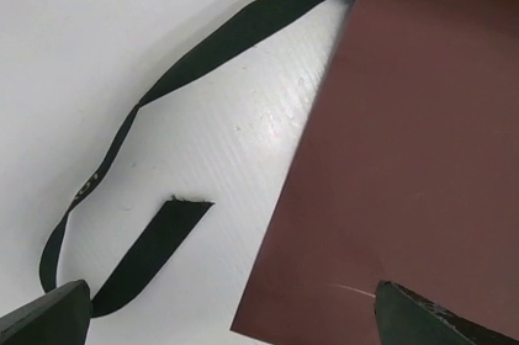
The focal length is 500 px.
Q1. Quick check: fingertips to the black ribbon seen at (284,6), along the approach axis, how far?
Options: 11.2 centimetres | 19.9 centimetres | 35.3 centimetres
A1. 19.9 centimetres

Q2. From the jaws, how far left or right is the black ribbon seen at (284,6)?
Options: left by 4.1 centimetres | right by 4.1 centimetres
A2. right by 4.1 centimetres

